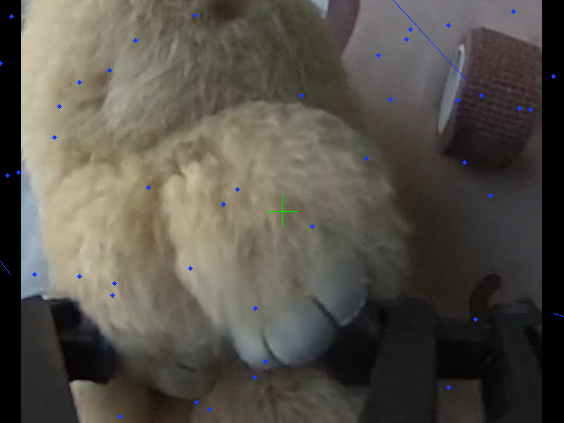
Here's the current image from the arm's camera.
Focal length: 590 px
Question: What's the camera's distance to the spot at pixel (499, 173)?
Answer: 175 millimeters.

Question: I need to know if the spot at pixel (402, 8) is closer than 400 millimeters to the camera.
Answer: Yes.

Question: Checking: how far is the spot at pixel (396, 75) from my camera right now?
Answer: 182 millimeters.

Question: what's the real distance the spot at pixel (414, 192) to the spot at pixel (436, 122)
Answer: 23 millimeters.

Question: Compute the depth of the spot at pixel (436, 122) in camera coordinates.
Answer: 179 millimeters.

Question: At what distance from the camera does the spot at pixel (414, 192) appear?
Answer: 176 millimeters.

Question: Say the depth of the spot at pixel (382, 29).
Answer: 185 millimeters.

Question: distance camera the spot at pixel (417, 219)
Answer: 175 millimeters.

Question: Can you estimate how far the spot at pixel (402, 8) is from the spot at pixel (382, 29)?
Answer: 11 millimeters.

